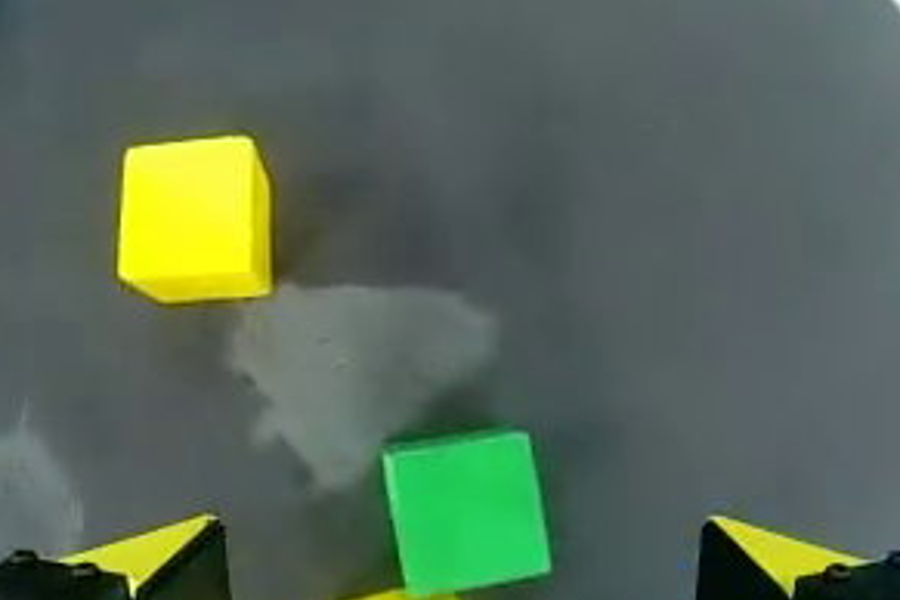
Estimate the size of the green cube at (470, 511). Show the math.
Real span: about 2.8 cm
Opposite edges: (392, 524), (539, 500)
Apparent span = sqrt((539 - 392)^2 + (524 - 500)^2) = 149 px
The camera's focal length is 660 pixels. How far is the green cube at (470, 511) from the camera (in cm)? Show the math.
Distance = focal length * real span / apparent span = 660 * 2.8 / 149 = 12.4 cm
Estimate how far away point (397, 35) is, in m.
0.166
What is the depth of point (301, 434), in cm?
14.4
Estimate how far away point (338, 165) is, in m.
0.157
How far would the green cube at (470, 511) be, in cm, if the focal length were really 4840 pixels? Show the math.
Distance = focal length * real span / apparent span = 4840 * 2.8 / 149 = 91.0 cm
